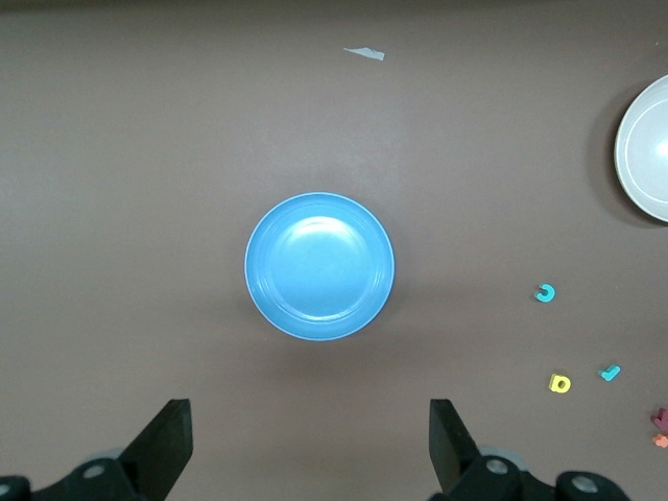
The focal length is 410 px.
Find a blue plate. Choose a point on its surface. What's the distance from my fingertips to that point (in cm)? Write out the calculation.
Where the fingertips would meet: at (311, 408), depth ≈ 16.4 cm
Blue plate: at (318, 251), depth ≈ 55.2 cm
Ahead = object depth - fingertip depth = 55.2 - 16.4 = 38.8 cm
Right of the fingertips ≈ -1.5 cm
Down from the fingertips ≈ -6.8 cm
Total distance = sqrt(ahead^2 + right^2 + down^2) = sqrt(38.8^2 + (-1.5)^2 + (-6.8)^2) = 39.4 cm
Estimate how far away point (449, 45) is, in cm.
53.1
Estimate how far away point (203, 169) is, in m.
0.550
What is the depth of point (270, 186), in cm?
55.1
